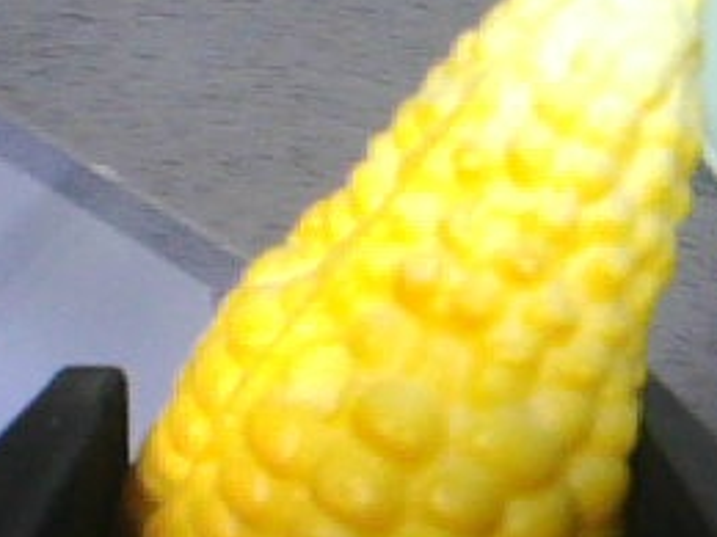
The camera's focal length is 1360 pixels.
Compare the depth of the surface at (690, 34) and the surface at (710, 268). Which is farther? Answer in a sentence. Comparing how far the surface at (690, 34) and the surface at (710, 268) are from the camera, the farther is the surface at (710, 268).
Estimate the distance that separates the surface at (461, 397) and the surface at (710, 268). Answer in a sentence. Going straight from the surface at (461, 397) to the surface at (710, 268) covers 0.381 meters.
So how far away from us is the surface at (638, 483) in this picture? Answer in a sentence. The surface at (638, 483) has a depth from the camera of 0.101 meters.
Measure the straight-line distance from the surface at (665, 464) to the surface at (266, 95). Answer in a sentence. The Euclidean distance from the surface at (665, 464) to the surface at (266, 95) measures 0.403 meters.
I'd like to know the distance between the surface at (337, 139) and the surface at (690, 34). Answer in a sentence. The estimated distance from the surface at (690, 34) to the surface at (337, 139) is 0.377 meters.
